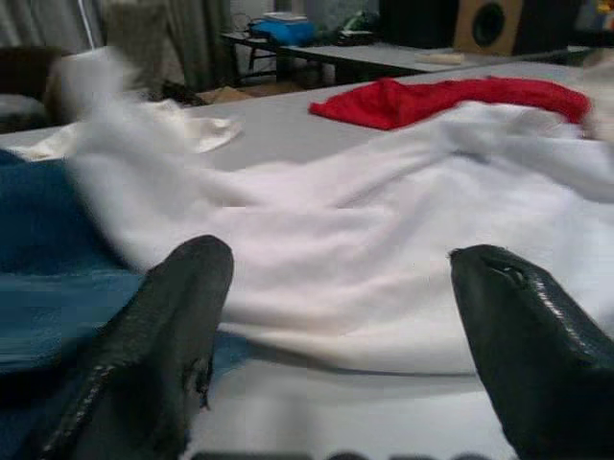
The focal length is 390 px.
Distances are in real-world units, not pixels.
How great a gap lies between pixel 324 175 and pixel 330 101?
35.8cm

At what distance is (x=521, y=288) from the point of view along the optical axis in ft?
0.237

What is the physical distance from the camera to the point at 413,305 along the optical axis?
19.4cm

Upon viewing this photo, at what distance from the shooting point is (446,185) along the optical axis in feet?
0.832

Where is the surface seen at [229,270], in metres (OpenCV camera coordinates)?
(-0.021, 0.011, 0.102)

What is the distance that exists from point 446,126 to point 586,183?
10.8 cm

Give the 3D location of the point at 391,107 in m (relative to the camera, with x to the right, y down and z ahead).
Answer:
(0.113, -0.168, 0.532)

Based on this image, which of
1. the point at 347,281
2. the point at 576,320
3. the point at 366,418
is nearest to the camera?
the point at 576,320

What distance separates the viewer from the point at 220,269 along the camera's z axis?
9.3 cm

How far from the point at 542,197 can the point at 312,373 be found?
19.6cm

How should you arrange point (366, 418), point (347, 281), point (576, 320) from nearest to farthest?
point (576, 320) → point (366, 418) → point (347, 281)

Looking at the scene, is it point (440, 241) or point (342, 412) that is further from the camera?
point (440, 241)

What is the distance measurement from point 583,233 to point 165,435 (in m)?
0.279

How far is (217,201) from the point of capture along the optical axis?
0.216m

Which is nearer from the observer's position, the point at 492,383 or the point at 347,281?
the point at 492,383

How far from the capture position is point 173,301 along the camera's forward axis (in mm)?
68

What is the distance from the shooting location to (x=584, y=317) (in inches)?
2.58

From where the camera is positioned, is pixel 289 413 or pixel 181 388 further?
pixel 289 413

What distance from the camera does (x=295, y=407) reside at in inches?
6.18

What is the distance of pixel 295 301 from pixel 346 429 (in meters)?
0.060

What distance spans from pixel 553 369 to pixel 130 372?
67 millimetres

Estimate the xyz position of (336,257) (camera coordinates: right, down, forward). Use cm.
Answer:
(1.4, 1.4, 20.5)

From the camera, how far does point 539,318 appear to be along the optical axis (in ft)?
0.218
